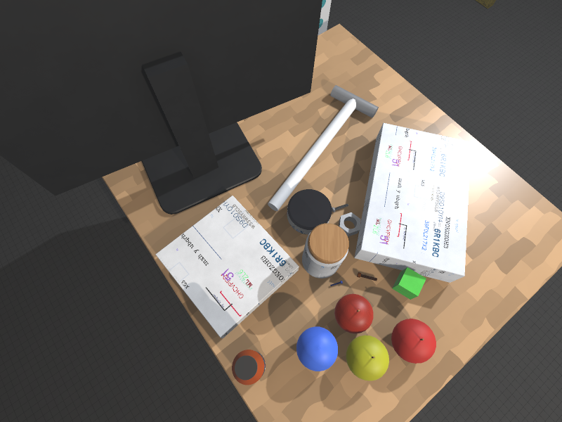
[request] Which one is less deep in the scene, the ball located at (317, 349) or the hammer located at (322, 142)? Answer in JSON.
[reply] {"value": "ball"}
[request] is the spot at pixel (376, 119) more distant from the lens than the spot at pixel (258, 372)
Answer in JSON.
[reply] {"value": true}
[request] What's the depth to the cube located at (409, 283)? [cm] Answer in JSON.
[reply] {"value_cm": 58.6}
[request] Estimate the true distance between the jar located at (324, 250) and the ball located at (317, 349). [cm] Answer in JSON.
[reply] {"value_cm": 14.9}
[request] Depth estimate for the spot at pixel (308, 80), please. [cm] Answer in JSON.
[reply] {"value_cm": 64.9}
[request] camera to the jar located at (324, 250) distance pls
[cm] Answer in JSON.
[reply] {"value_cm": 53.0}
